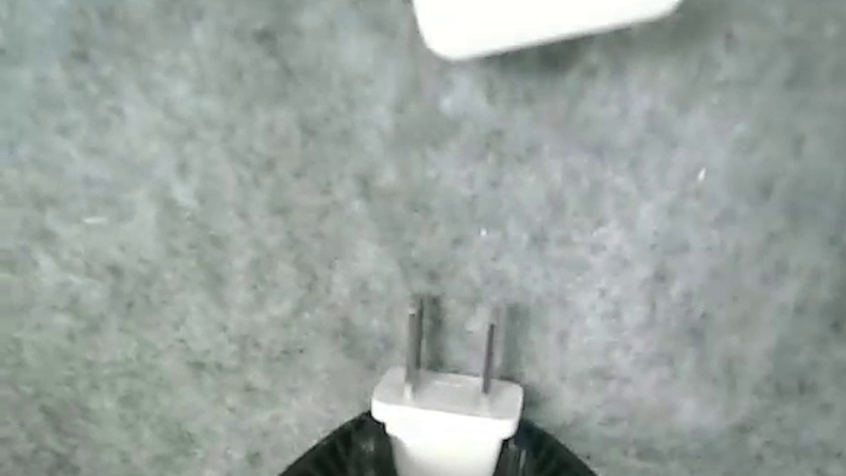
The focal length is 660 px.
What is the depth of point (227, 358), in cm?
13.5
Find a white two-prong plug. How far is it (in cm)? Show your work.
Pixel: (449, 422)
Edges: (372, 409), (497, 458)
Span in pixels = sqrt((497 - 372)^2 + (458 - 409)^2) = 134 px
Actual span ≈ 2.4 cm
Distance = focal length * actual span / span in pixels = 660 * 2.4 / 134 = 11.8 cm
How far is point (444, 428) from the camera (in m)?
0.118
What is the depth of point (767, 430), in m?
0.142
